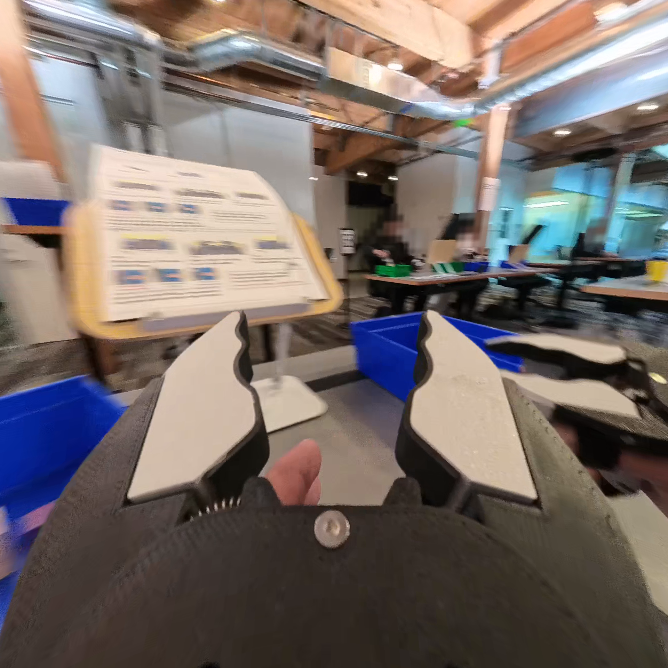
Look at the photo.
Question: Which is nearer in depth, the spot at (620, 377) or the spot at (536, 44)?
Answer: spot at (620, 377)

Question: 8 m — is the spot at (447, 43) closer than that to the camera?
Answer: Yes

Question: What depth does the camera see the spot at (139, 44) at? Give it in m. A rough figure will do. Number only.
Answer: 2.1

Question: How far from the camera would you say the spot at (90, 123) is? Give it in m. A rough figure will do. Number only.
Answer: 2.8

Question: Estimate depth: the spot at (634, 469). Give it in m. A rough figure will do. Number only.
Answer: 0.2

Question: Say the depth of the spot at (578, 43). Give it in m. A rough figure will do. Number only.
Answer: 2.7

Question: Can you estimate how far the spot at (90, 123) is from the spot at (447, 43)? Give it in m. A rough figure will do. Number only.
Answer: 4.0

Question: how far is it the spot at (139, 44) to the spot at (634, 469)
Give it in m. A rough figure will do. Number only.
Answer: 3.5

